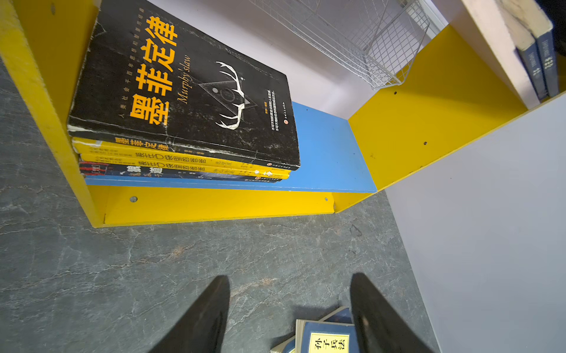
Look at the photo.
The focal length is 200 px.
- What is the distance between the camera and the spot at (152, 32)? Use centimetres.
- Around 19.8 centimetres
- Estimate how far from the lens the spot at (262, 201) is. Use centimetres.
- Around 43.9 centimetres
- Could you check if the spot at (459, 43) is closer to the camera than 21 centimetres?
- No
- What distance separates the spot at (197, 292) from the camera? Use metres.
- Around 0.313 metres
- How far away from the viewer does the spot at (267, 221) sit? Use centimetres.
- Around 43.8 centimetres
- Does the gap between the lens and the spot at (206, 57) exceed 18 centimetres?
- Yes
